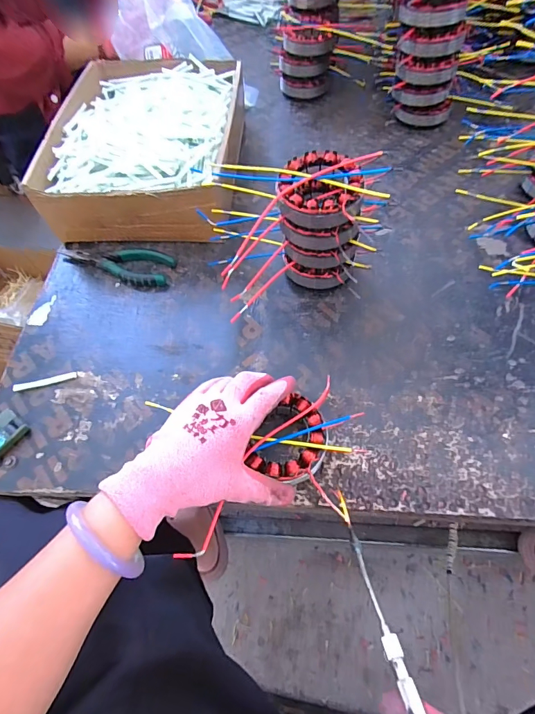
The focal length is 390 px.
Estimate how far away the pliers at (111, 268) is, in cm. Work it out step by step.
Edge pixels: (64, 259), (174, 259)
True size across the line of sight ≈ 14.5 cm
Size in pixels = 174 - 64 = 110 px
Distance from the camera = focal length × true size / size in pixels = 390 × 14.5 / 110 = 51.4 cm
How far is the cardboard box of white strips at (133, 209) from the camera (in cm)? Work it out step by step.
Edge pixels: (33, 158), (240, 156)
True size across the line of sight ≈ 30.5 cm
Size in pixels = √((240 - 33)² + (158 - 156)²) = 207 px
Distance from the camera = focal length × true size / size in pixels = 390 × 30.5 / 207 = 57.5 cm
